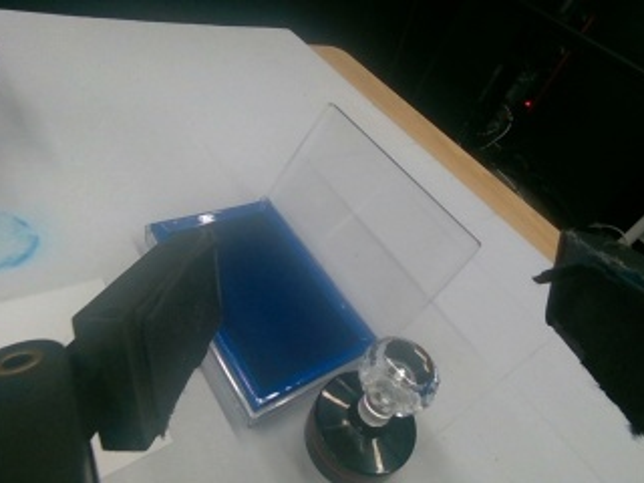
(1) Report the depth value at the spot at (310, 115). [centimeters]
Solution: approximately 46.1 centimeters
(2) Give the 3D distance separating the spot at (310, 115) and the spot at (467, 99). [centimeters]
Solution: approximately 135.4 centimeters
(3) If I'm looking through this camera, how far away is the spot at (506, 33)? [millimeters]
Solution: approximately 1450 millimeters
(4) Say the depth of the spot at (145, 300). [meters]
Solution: approximately 0.069 meters
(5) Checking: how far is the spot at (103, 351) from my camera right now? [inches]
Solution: approximately 2.5 inches
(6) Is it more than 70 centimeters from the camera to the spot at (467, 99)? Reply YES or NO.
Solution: YES
